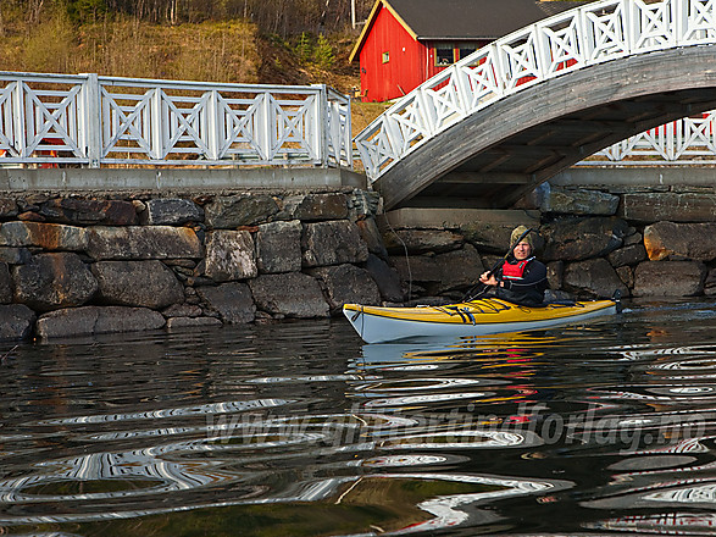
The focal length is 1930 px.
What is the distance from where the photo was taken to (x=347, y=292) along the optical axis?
24.2m

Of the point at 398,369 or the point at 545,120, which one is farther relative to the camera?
the point at 545,120

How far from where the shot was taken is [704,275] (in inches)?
1154

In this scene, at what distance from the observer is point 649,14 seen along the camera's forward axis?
2308 cm

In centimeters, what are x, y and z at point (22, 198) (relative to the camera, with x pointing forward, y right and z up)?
(2213, -382, 80)

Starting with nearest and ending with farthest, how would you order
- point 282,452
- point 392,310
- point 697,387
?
point 282,452, point 697,387, point 392,310

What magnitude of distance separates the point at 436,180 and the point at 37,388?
626 inches

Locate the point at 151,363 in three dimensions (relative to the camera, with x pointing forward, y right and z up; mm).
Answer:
(15138, -1609, -738)

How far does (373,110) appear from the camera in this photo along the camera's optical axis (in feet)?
191

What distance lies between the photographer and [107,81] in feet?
77.3

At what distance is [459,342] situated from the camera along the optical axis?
1682 cm

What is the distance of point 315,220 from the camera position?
24.9 metres

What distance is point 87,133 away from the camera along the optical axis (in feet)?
76.8

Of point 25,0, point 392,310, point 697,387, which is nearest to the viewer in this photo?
point 697,387

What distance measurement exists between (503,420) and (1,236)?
45.3ft

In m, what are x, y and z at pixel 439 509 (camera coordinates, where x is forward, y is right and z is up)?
(5.57, 0.24, -0.70)

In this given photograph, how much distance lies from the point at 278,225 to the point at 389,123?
15.6ft

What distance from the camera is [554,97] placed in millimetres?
24696

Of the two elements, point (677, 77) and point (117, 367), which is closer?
point (117, 367)

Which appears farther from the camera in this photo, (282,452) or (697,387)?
(697,387)

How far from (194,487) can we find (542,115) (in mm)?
18857

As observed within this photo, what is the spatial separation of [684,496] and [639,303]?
68.3ft

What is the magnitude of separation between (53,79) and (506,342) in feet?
27.9
